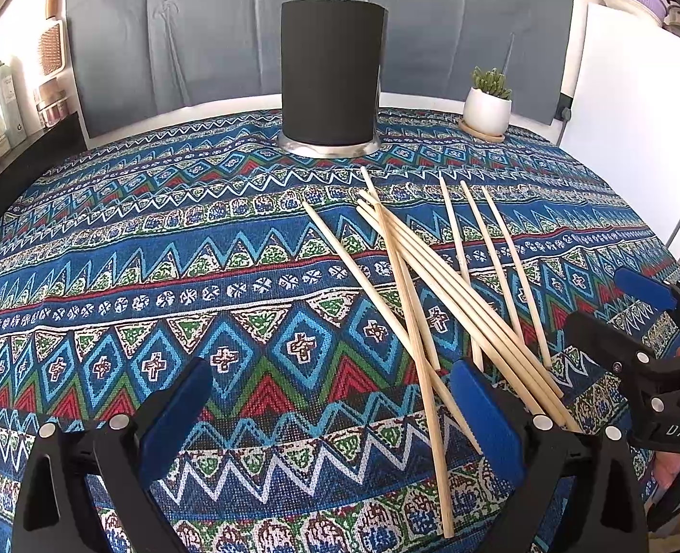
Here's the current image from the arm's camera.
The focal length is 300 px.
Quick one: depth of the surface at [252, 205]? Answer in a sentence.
It's about 8 inches away.

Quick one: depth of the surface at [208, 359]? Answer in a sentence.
It's about 5 inches away.

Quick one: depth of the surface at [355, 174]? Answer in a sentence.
It's about 10 inches away.

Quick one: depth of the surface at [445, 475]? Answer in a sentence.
It's about 4 inches away.

